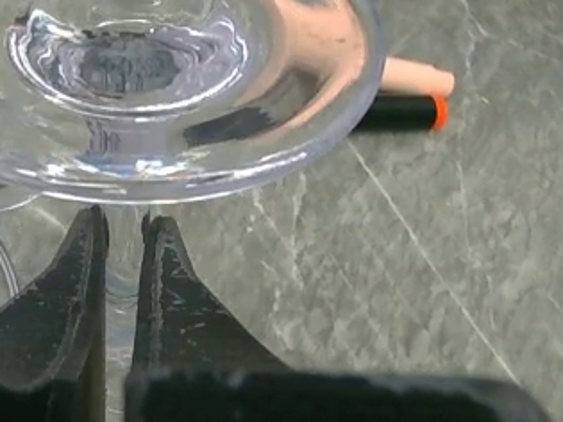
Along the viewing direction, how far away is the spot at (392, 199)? About 61.8 cm
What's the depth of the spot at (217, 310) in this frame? About 9.5 cm
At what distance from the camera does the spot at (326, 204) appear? About 59.8 cm
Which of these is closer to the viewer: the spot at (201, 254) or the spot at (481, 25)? The spot at (201, 254)
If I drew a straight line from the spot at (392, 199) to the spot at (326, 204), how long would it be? About 6.0 cm
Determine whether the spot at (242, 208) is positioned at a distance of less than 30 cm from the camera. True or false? False
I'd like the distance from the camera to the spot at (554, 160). About 68.6 cm
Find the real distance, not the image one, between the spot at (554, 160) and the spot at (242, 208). About 30.5 cm
